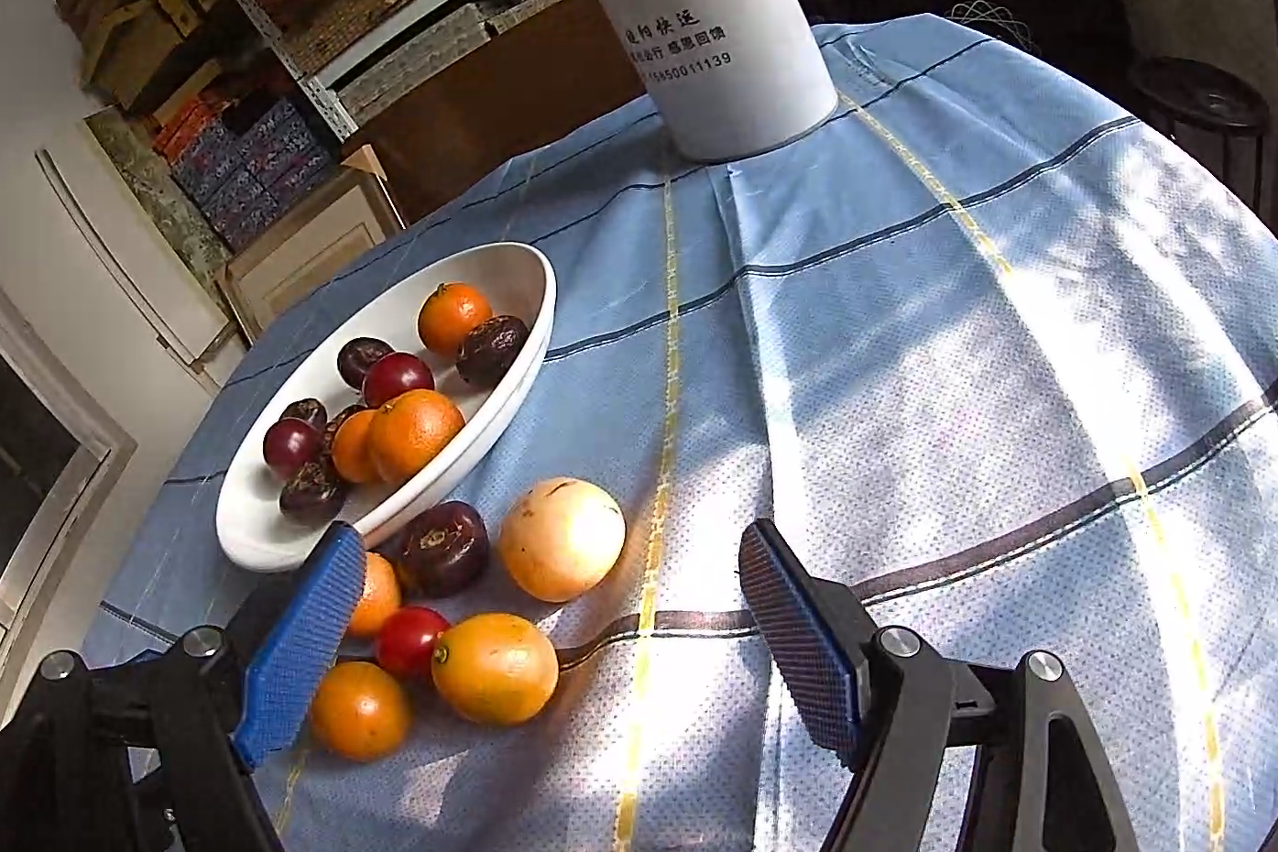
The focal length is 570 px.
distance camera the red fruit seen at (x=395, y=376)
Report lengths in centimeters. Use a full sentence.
The camera sees the red fruit seen at (x=395, y=376) at a depth of 29.4 cm.

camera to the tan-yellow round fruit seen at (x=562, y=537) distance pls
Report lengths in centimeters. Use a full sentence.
From where the picture was taken, the tan-yellow round fruit seen at (x=562, y=537) is about 17.4 cm away.

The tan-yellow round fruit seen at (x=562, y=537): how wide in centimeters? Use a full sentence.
In reality, the tan-yellow round fruit seen at (x=562, y=537) is 4.3 cm wide.

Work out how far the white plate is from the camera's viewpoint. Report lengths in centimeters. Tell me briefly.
The depth at the white plate is 34.6 cm.

